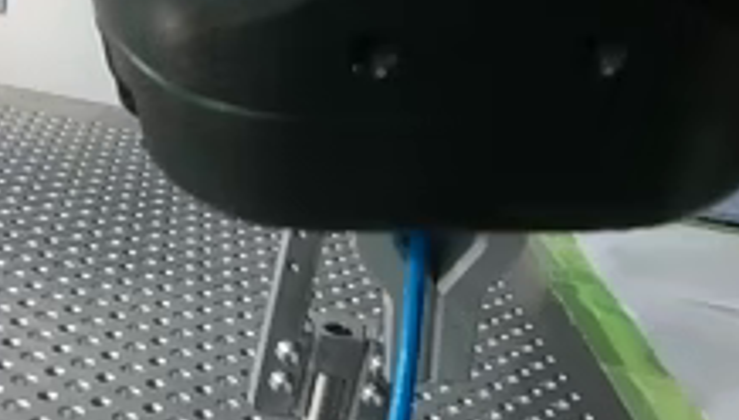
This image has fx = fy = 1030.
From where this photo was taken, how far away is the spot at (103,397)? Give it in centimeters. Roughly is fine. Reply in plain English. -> The distance between the lens and the spot at (103,397) is 40 centimeters.
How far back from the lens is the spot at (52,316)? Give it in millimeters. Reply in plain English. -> The z-distance from the camera to the spot at (52,316) is 458 millimeters.
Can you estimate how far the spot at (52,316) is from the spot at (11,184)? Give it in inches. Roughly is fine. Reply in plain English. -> Taking depth into account, the spot at (11,184) and the spot at (52,316) are 7 inches apart.
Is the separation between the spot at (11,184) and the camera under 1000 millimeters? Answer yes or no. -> yes
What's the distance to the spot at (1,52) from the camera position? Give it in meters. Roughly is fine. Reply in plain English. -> The camera is separated from the spot at (1,52) by 1.24 meters.
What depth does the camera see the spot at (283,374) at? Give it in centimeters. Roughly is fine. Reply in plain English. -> The spot at (283,374) appears at a camera distance of 21 centimeters.
